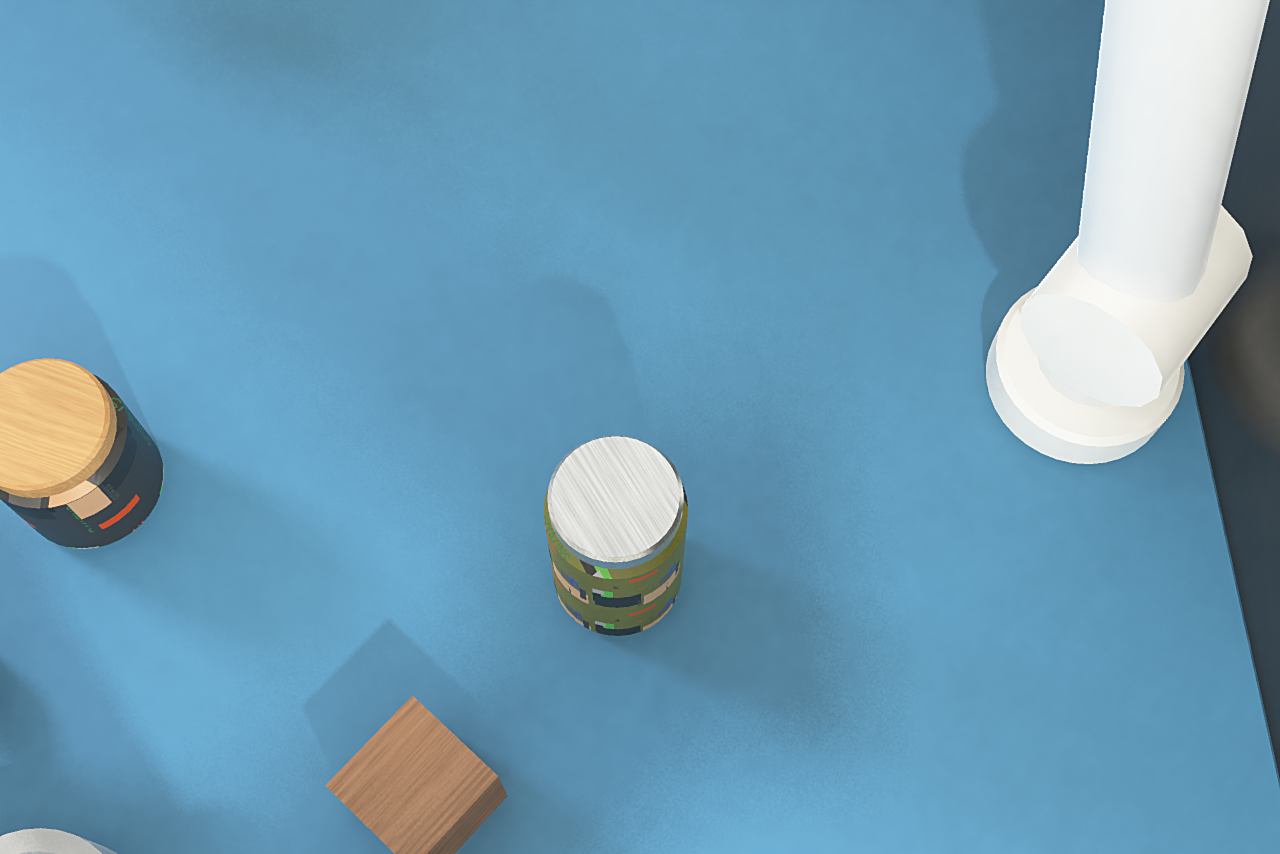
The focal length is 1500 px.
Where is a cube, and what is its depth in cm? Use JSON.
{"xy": [418, 785], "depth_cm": 74.1}
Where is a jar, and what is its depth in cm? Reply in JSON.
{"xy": [616, 533], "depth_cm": 71.6}
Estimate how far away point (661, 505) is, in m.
0.721
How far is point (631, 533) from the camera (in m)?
0.716
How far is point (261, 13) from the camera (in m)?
0.995
